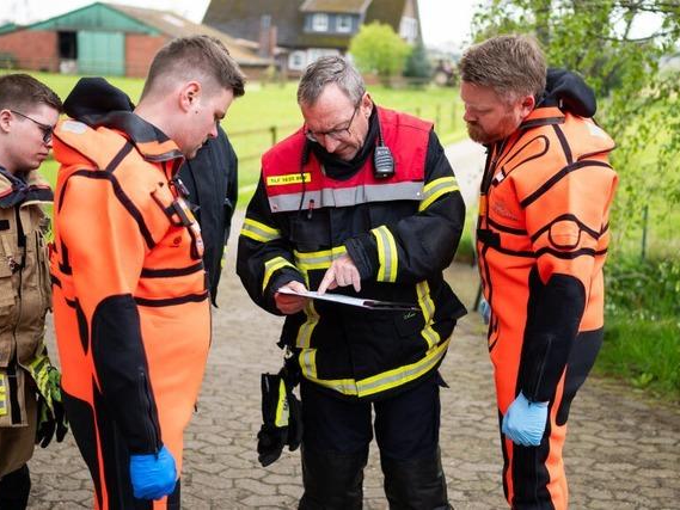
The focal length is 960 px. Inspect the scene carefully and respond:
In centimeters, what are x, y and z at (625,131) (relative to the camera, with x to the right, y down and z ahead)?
(223, -96, 746)

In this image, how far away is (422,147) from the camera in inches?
141

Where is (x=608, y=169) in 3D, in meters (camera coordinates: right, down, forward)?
(0.92, -0.29, 3.27)

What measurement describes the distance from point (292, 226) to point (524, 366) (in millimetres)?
1006

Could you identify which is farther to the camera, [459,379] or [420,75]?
[420,75]

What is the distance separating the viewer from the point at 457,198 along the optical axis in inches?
141

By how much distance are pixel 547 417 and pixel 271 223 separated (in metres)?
1.26

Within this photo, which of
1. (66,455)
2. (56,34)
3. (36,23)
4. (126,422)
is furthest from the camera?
(56,34)

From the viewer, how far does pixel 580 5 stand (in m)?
6.70

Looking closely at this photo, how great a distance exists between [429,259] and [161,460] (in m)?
1.25

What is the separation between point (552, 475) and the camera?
3.44 m

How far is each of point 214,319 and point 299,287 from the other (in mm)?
5206

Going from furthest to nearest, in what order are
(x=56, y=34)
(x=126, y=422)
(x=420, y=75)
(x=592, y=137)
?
(x=420, y=75), (x=56, y=34), (x=592, y=137), (x=126, y=422)

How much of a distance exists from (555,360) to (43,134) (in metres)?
2.08

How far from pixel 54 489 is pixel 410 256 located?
98.9 inches

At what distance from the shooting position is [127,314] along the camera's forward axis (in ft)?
8.70

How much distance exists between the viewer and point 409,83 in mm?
47578

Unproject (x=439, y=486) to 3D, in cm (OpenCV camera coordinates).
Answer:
(38, 90, 371)

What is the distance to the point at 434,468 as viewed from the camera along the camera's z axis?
3695mm

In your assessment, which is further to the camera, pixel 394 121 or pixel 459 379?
pixel 459 379

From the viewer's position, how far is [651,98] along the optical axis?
6.94m

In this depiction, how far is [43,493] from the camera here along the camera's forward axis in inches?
189
